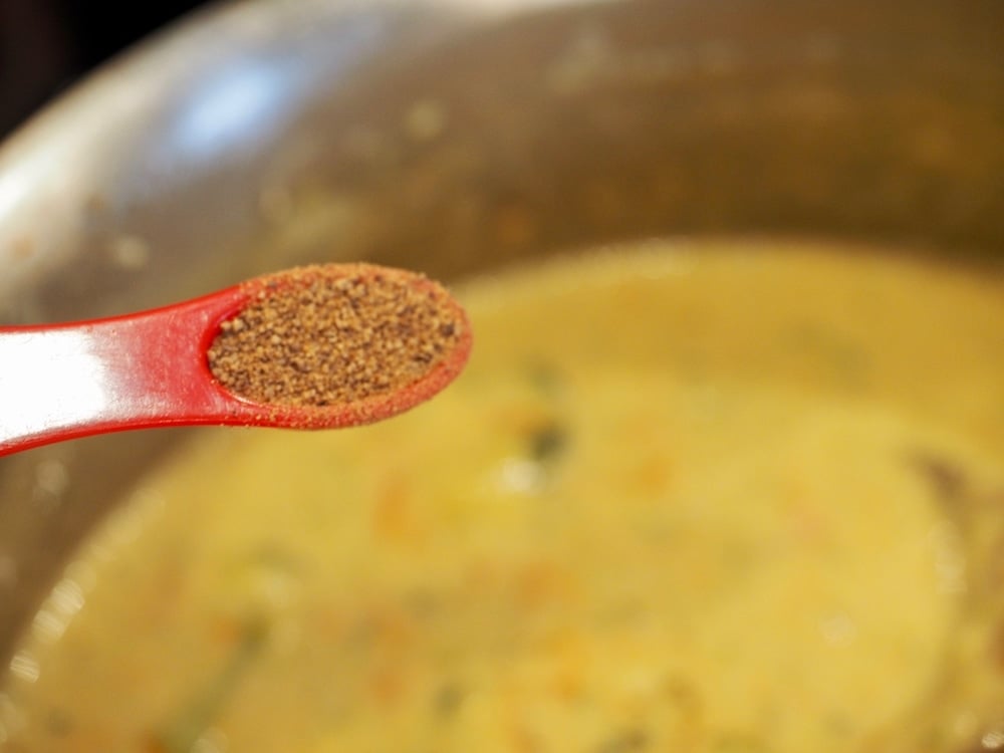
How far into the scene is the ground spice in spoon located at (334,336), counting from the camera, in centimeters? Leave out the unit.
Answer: 15.7
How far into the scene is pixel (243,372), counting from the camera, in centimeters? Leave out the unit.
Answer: 15.4
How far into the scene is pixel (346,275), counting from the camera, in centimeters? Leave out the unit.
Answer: 15.8
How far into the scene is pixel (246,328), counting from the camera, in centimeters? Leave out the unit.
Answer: 15.5
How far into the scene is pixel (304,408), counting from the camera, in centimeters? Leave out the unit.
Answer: 15.3
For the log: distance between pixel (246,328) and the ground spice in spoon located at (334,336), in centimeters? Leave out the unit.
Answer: 0.9
